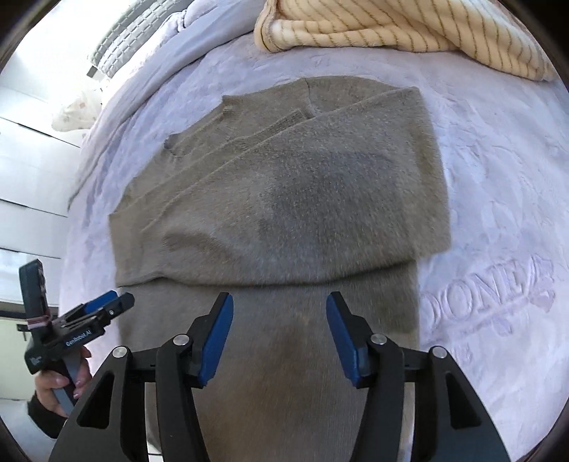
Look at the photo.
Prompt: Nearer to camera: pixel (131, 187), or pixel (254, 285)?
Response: pixel (254, 285)

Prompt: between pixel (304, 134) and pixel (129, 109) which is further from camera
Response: pixel (129, 109)

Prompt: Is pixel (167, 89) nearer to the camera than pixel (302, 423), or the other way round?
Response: pixel (302, 423)

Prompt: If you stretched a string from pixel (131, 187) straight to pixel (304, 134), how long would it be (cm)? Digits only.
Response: 33.7

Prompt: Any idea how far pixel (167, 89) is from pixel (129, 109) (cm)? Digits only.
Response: 20.2

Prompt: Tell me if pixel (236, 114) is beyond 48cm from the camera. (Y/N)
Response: N

